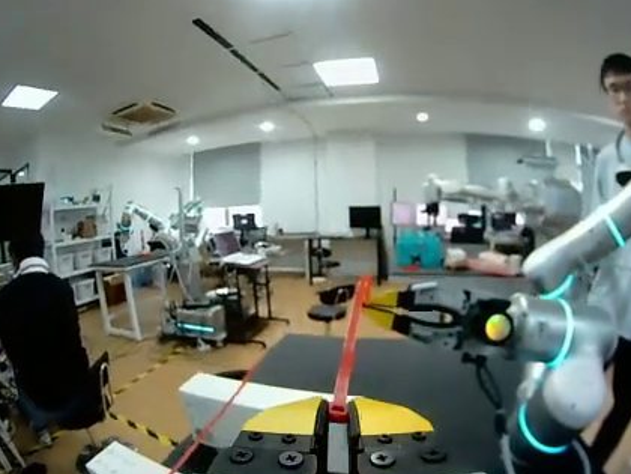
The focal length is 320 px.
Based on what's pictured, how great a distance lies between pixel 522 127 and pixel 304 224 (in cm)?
401.9

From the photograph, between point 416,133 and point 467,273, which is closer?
point 467,273

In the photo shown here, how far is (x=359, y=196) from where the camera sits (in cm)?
519.7

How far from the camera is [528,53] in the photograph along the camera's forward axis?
212.8 cm

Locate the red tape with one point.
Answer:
[347,351]

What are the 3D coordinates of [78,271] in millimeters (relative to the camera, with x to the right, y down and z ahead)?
(-3252, 386, 3452)

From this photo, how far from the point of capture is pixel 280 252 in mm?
2973

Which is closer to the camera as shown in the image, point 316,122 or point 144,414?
point 144,414

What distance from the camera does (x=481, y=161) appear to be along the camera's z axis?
473.6cm

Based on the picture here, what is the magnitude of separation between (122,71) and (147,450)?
309.3cm

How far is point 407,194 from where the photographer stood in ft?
16.51

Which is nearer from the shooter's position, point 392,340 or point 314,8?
point 392,340

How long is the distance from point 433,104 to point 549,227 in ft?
7.83

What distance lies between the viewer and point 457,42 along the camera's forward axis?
225.4 cm

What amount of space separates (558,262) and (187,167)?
6641mm

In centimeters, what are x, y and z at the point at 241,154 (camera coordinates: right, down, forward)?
(-137.3, -152.2, 561.2)

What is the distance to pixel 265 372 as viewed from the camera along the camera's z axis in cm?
69.8

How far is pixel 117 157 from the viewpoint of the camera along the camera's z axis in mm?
4527
